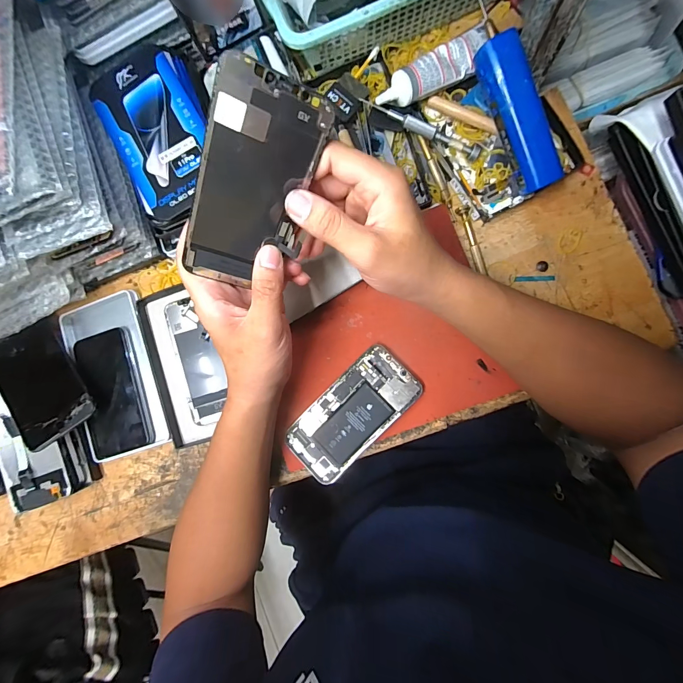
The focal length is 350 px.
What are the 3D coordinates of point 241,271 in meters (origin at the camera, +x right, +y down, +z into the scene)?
(-0.078, -0.055, 0.273)

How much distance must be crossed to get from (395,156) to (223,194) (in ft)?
0.602

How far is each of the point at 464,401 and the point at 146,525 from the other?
0.381 m

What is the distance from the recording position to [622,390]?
0.263 m

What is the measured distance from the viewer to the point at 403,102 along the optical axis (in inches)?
13.33

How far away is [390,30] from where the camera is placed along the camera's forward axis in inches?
13.44

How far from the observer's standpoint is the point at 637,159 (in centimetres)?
32.6

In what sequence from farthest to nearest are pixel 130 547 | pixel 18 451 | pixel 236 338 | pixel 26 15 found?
pixel 130 547 > pixel 18 451 > pixel 26 15 > pixel 236 338

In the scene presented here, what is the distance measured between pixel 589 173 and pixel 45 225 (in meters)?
0.511

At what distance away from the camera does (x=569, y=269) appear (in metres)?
0.342

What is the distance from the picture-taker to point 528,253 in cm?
34.8

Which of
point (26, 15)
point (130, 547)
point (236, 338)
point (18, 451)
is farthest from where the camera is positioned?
point (130, 547)

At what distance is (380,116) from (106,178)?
11.20 inches

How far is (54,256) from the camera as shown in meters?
0.346

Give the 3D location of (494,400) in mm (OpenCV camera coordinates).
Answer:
(154, 60, 348)

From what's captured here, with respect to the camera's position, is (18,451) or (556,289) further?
(18,451)

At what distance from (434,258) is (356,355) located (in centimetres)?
15.0

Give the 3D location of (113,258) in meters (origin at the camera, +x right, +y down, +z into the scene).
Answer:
(-0.252, -0.091, 0.382)

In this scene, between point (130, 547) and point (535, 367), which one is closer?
point (535, 367)

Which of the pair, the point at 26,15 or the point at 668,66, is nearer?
the point at 26,15

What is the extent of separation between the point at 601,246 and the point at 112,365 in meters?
0.533

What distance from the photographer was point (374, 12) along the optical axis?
0.306m

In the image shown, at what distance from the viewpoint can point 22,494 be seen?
0.383 meters
